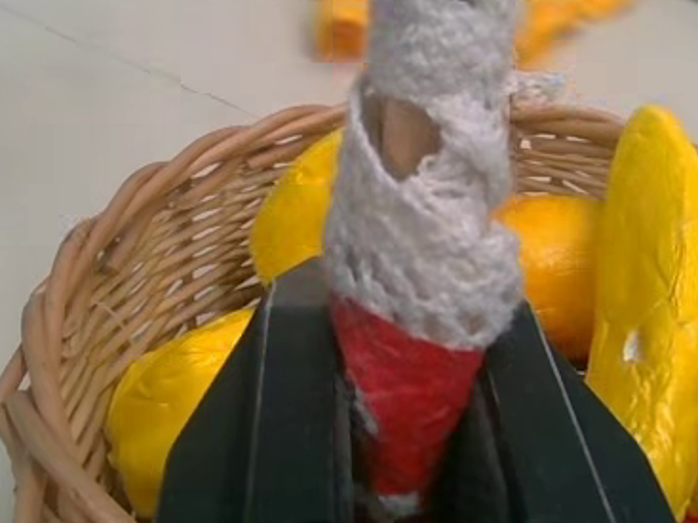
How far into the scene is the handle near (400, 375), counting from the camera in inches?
The camera is 2.5 in from the handle near (400, 375).
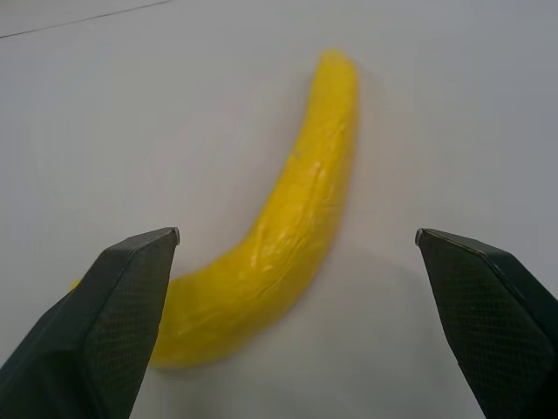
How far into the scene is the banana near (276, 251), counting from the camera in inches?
The camera is 4.2 in from the banana near (276, 251).
